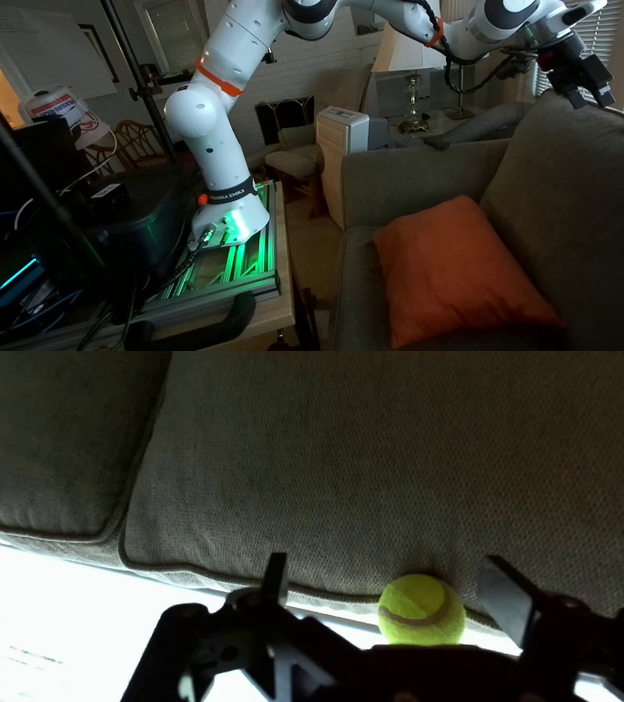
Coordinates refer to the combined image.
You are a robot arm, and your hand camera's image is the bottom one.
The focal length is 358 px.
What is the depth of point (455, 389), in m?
0.248
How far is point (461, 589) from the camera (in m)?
0.262
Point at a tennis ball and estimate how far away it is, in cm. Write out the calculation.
Location: (422, 612)
Edge pixels: (377, 609), (465, 609)
Size in the image = 465 − 377 = 88 px
Physical size ≈ 6.0 cm
Depth = focal length × physical size ÷ size in the image = 358 × 6.0 ÷ 88 = 24.4 cm
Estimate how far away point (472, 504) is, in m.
0.236
